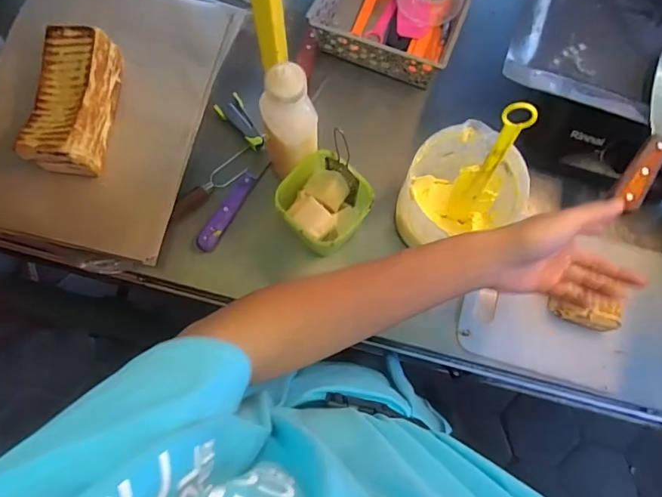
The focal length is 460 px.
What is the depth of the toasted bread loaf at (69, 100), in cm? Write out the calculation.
Edge pixels: (90, 26), (53, 173)
Actual span ≈ 19.4 cm
Apparent span = √((90 − 53)² + (173 − 26)²) = 152 px
Depth = focal length × actual span ÷ apparent span = 460 × 19.4 ÷ 152 = 58.7 cm
